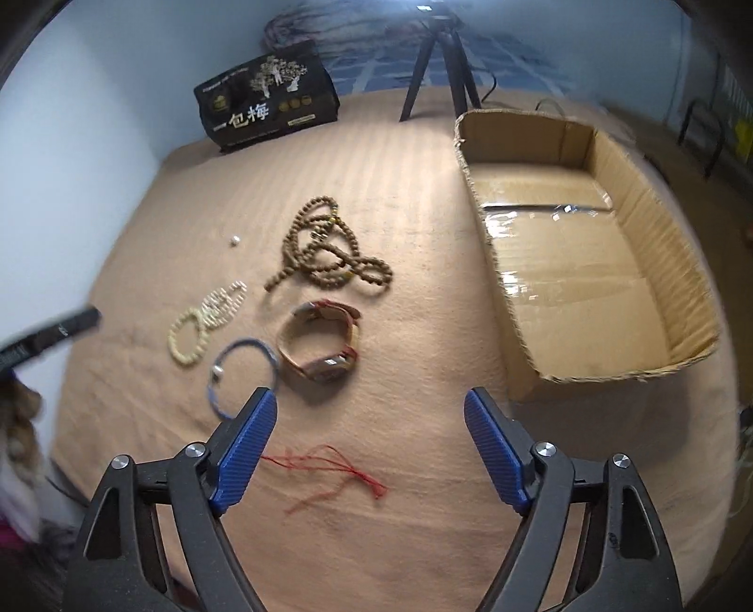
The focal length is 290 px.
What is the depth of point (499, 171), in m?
0.25
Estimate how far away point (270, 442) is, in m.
0.19
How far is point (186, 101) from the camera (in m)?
0.51
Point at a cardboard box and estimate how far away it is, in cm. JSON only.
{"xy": [602, 290], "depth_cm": 17.6}
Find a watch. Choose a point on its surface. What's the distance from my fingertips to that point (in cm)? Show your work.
Where the fingertips would meet: pixel (373, 393), depth ≈ 12.9 cm
Watch: pixel (328, 368), depth ≈ 18.8 cm
Forward = object depth − fingertip depth = 18.8 − 12.9 = 5.9 cm
Right of the fingertips ≈ -2.9 cm
Down from the fingertips ≈ 0.0 cm
Distance = √(forward² + right² + down²) = √(5.9² + (-2.9)² + 0.0²) = 6.6 cm
